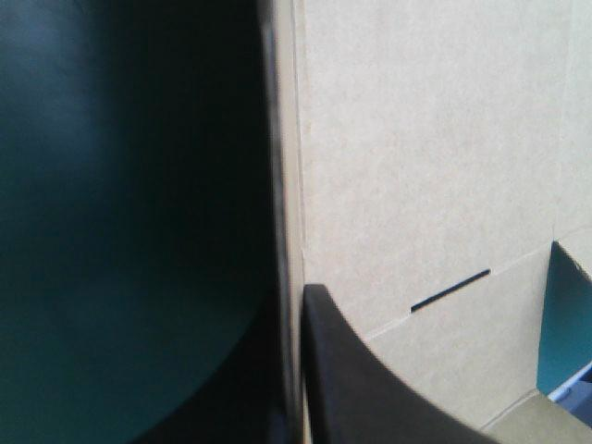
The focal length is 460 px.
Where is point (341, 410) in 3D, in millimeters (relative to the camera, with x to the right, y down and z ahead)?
(7, 30, 65)

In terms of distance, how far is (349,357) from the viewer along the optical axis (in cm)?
8.2

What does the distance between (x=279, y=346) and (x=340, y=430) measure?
0.092ft

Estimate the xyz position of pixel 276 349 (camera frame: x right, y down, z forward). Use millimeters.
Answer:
(-3, 28, 85)

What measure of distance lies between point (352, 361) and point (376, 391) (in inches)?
0.39

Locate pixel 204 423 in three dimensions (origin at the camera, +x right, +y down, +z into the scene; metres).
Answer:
(-0.012, 0.031, 0.063)

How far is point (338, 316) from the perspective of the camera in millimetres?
98

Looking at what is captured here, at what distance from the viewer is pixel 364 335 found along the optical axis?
0.222m

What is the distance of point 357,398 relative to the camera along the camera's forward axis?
0.226 feet

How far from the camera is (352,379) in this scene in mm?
74

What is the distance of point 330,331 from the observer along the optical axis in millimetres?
91

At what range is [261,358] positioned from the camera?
0.269ft

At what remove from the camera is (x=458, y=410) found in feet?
0.911

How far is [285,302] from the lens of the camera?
10.5 centimetres
